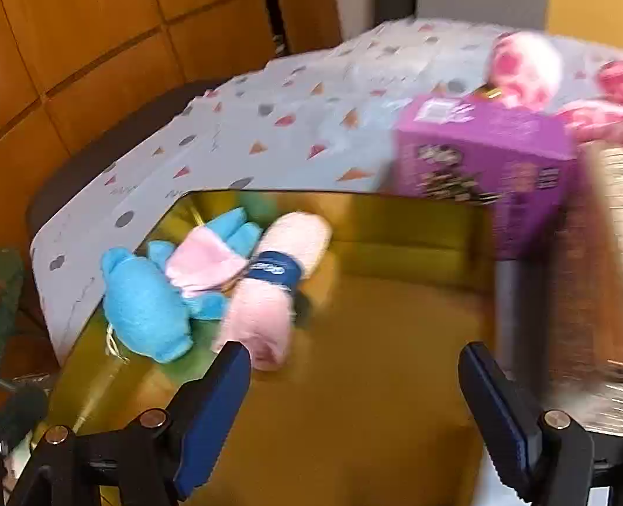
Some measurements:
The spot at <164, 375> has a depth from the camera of 251 millimeters.
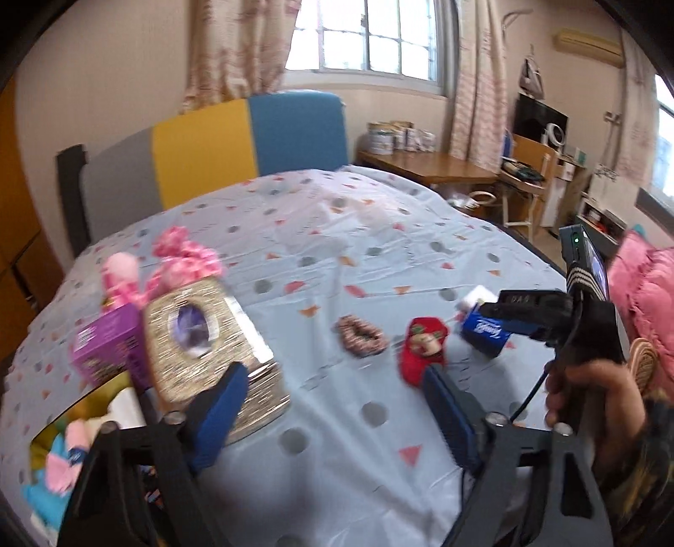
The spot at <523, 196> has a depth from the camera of 1471 millimeters.
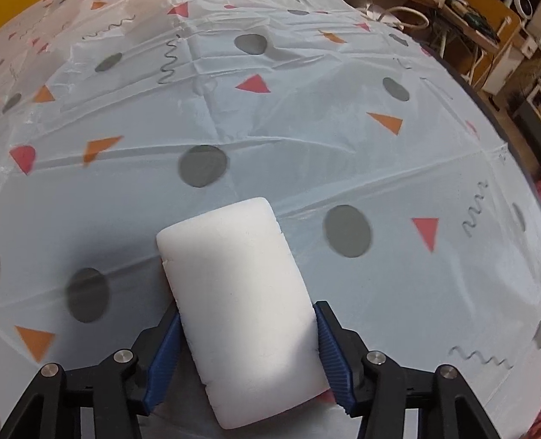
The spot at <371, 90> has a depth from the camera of 202 millimeters.
